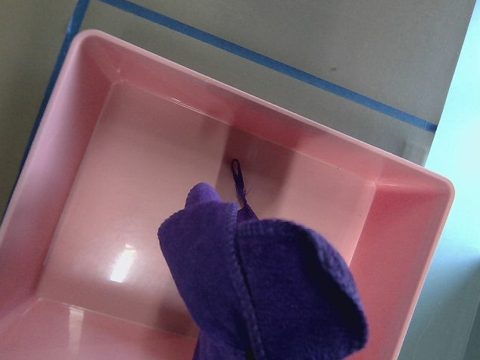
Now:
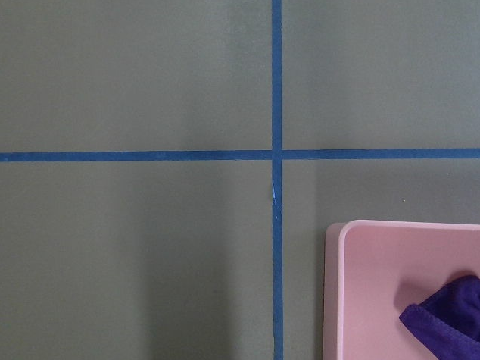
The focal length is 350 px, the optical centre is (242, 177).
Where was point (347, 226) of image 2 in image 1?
[85, 33]
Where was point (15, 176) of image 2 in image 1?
out of view
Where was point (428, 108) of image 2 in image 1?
[249, 7]
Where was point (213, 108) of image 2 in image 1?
out of view
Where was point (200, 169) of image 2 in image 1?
out of view
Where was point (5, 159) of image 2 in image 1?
out of view
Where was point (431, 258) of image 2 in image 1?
[203, 143]
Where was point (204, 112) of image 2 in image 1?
out of view
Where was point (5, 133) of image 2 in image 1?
out of view
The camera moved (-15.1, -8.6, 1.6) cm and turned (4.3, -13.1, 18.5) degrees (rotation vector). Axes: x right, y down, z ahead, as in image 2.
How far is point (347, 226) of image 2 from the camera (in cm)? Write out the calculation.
In image 1: (85, 33)
Lens distortion: small
Without the rotation = (85, 33) rotated by (-4.3, 13.1, -18.5) degrees = (146, 112)
Disparity in x = 146 - 347 = -201 px
Pixels from centre = 146 - 242 = -96 px
Depth = (focal length × move right - pixels from centre × move ahead) / disparity = (350 × (-15.1) - (-96) × 1.6) / (-201) = (-5285 - (-153.6)) / (-201) = -5131.4 / (-201) = 25.5 cm
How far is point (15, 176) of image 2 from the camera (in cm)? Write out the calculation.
In image 1: out of view, so can't triangulate
Estimated depth ≈ 37.5 cm
